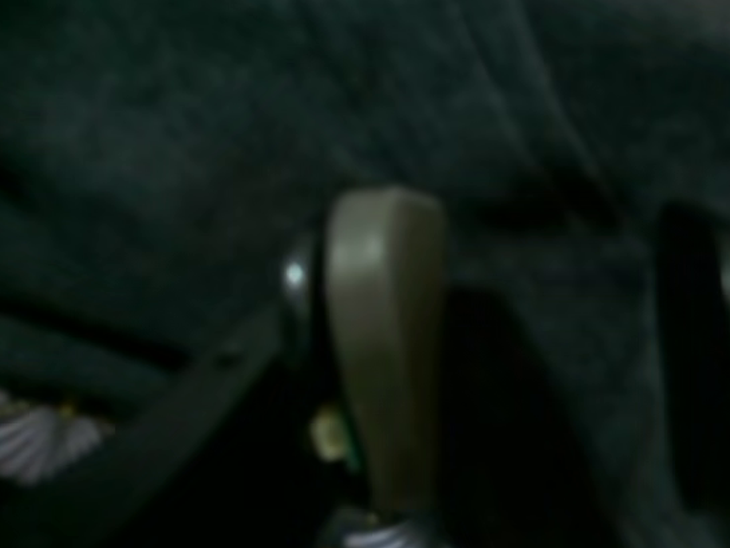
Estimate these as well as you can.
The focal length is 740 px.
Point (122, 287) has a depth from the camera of 132 mm.
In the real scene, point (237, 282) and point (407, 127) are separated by 37 mm, point to point.
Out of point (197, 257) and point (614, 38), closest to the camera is point (614, 38).
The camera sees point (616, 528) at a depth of 107 mm.
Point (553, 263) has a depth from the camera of 111 mm.
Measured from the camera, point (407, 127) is 115 mm away.
